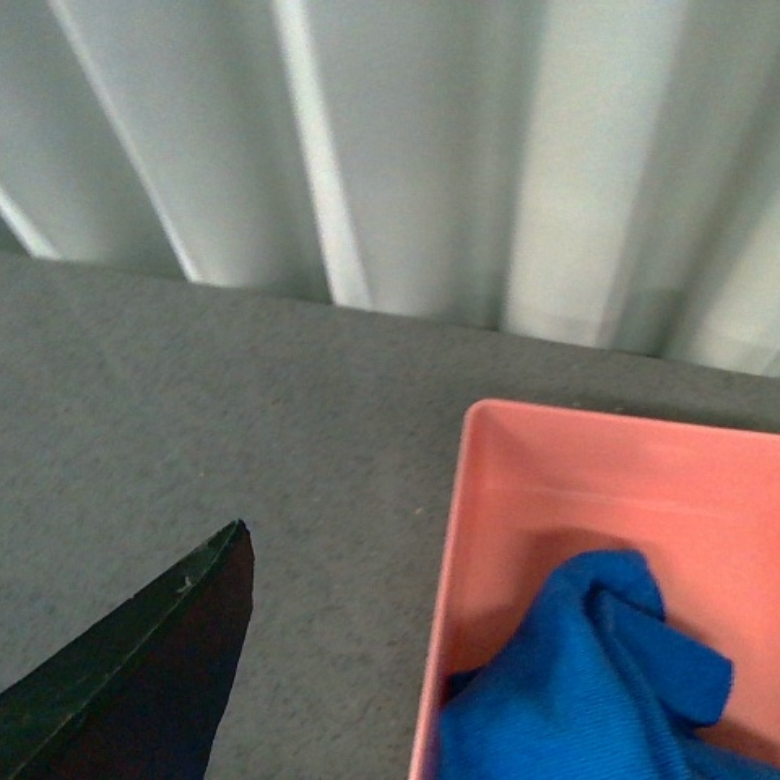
> side-to-side offset of the blue towel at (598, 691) from fingertips
Report lengths in mm.
Right 62 mm.
> Are my fingertips within 500 mm of the pink bin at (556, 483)? (Y/N)
Y.
> Determine if the end effector, advanced 60 mm along its pointing direction, would still be short of the blue towel. (Y/N)
Y.
> I'm the arm. In my wrist camera, how far is the blue towel above or below where I'm pointing (mm)?
Down 215 mm.
